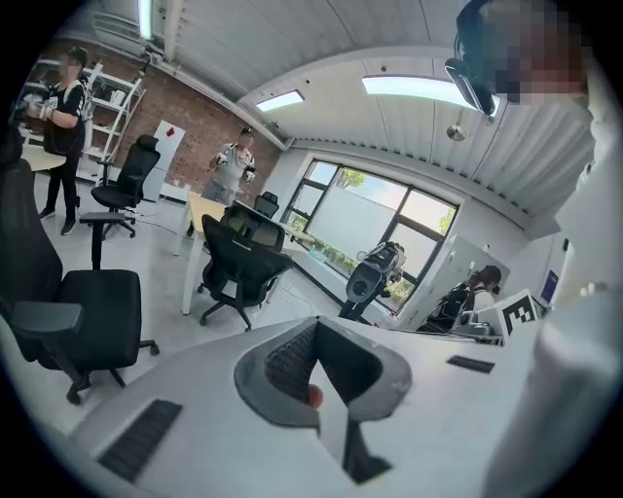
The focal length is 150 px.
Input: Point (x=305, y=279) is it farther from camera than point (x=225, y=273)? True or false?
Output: True.
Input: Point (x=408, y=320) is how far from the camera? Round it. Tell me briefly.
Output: Point (x=408, y=320) lies at roughly 1.6 metres from the camera.
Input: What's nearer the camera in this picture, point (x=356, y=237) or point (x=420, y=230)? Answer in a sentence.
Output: Comparing point (x=356, y=237) with point (x=420, y=230), the nearer to the camera is point (x=420, y=230).
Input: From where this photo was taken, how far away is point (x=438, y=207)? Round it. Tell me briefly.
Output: By my estimate, point (x=438, y=207) is 2.1 metres from the camera.
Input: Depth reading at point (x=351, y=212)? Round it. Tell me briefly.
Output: The scene depth at point (x=351, y=212) is 3.0 metres.
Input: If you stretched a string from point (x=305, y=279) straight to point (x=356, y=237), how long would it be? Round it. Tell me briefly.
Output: The Euclidean distance from point (x=305, y=279) to point (x=356, y=237) measures 1.3 metres.
